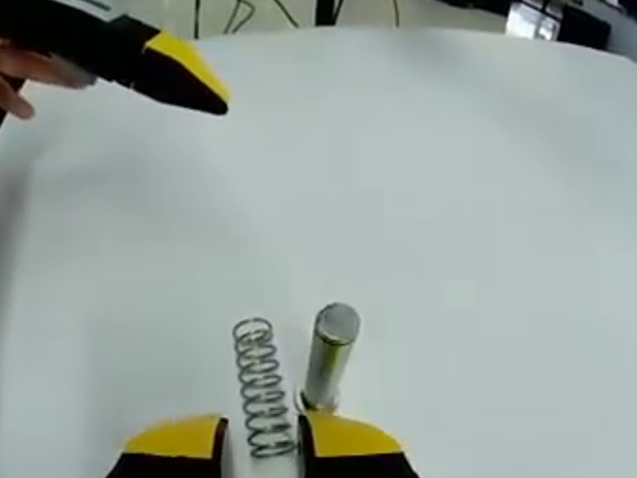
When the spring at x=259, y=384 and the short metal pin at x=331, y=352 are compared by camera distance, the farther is the spring.
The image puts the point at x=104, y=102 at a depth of 11.6 inches.
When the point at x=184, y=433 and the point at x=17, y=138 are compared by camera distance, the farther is the point at x=17, y=138.
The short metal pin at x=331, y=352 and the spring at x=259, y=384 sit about 2.1 inches from each other.
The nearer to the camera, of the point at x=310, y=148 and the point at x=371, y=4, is the point at x=310, y=148.
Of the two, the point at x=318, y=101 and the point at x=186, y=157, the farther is the point at x=318, y=101.
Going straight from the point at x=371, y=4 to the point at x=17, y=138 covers 156.5 inches.
